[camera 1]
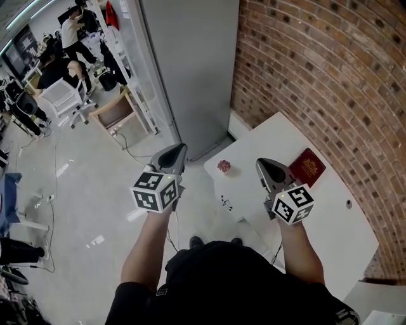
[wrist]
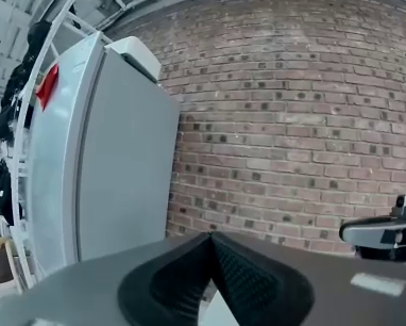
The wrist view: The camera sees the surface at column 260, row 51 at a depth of 76.4 cm.
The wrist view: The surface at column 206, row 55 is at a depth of 89.6 cm.
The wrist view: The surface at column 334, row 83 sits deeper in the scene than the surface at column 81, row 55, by 24.9 cm.
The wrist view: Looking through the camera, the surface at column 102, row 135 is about 45.2 cm away.
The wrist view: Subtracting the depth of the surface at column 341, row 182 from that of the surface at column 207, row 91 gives 28.3 cm.
